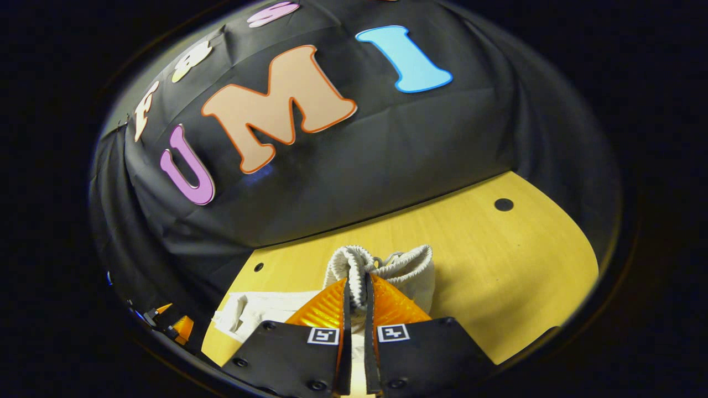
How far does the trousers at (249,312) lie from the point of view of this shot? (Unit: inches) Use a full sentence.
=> From the lens, the trousers at (249,312) is about 14.4 in away.
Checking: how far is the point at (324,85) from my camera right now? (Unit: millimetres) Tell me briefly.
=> The depth of the point at (324,85) is 355 mm.
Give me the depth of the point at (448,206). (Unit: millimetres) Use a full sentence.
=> Looking through the camera, the point at (448,206) is about 484 mm away.
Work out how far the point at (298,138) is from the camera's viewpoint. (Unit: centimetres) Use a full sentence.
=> The point at (298,138) has a depth from the camera of 42.8 cm.
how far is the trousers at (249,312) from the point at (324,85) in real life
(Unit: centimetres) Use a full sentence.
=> In the real scene, the point at (324,85) and the trousers at (249,312) are separated by 75.3 cm, point to point.
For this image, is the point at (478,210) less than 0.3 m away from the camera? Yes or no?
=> No
